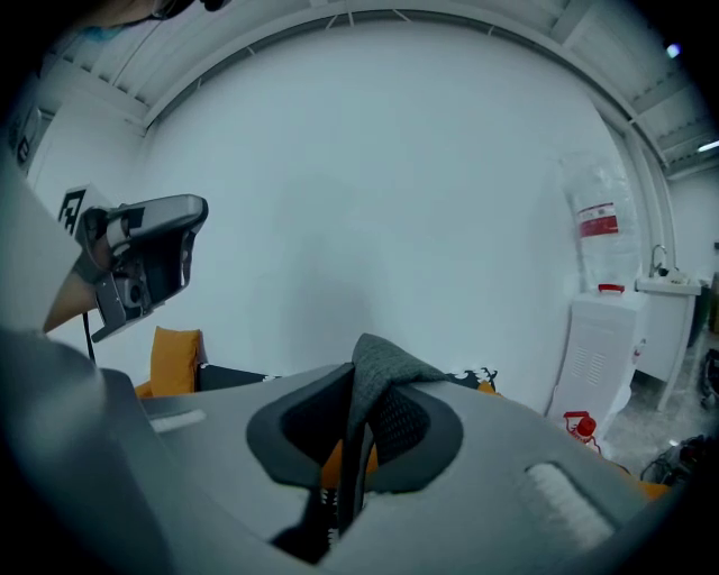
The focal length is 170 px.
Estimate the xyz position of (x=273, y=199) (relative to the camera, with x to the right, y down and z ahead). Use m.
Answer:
(-0.297, -0.297, 0.521)

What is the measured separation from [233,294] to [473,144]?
3.383 ft

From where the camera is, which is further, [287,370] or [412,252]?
[287,370]

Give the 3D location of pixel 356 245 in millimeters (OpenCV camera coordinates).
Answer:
(-5, -115, 493)

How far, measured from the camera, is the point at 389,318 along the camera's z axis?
1.606 ft

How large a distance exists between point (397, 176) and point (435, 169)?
130 mm

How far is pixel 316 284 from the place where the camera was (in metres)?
0.512

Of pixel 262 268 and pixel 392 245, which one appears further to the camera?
pixel 262 268

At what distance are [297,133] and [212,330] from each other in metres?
0.862

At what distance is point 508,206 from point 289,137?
82.6cm

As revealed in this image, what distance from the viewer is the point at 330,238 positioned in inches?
19.75

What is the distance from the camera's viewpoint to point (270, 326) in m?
0.535

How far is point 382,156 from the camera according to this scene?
46.9 centimetres

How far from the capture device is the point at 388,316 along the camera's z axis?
0.490 metres

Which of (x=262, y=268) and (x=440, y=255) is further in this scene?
(x=262, y=268)

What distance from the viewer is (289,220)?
0.516 metres

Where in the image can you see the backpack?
[387, 377]

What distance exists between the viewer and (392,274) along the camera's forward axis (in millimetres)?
484
